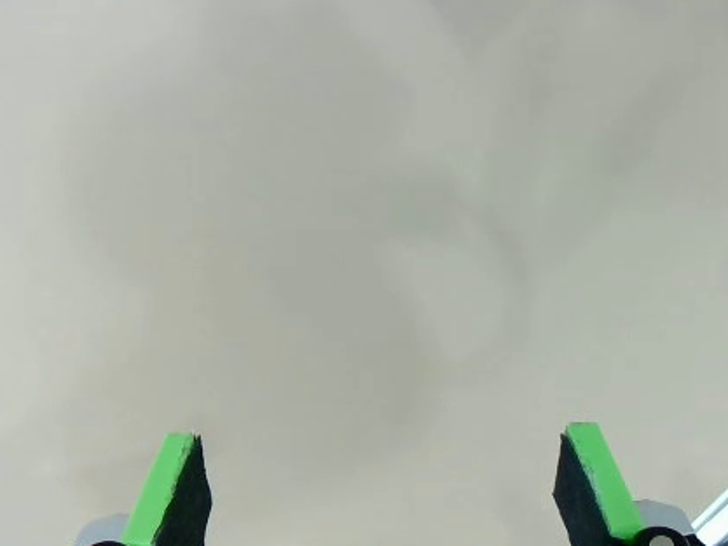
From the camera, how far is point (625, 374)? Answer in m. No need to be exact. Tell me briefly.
Along the camera's viewing axis, point (625, 374) is 0.30 meters out.
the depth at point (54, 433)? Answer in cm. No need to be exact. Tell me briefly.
Looking through the camera, point (54, 433) is about 33 centimeters away.
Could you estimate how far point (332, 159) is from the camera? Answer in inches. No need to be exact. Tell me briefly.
Along the camera's viewing axis, point (332, 159) is 12 inches out.
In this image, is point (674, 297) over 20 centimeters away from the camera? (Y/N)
Y
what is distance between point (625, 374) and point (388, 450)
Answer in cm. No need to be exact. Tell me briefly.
From point (625, 374) to point (388, 450) it is 13 centimeters.
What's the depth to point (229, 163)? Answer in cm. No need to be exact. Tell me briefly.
Point (229, 163) sits 30 centimeters from the camera.
